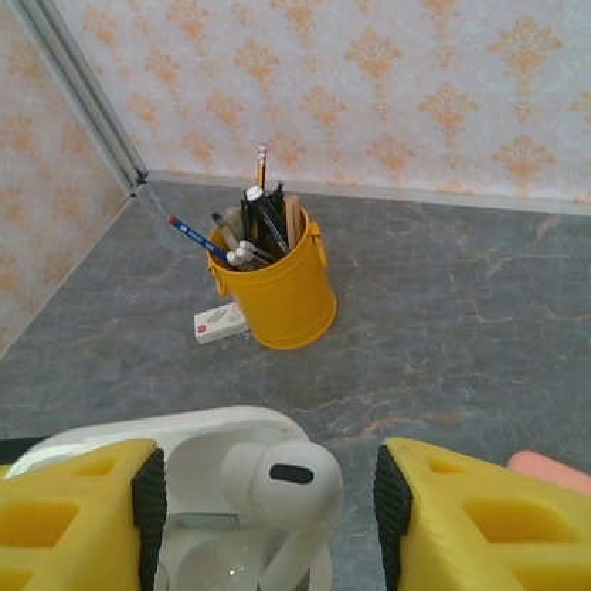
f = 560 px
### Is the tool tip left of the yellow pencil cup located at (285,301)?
yes

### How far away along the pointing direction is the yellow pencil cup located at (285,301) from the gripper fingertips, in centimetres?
35.7 cm ahead.

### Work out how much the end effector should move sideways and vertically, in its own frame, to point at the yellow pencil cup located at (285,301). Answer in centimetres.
Go 1.5 cm right and 18.1 cm down.

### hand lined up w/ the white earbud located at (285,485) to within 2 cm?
yes

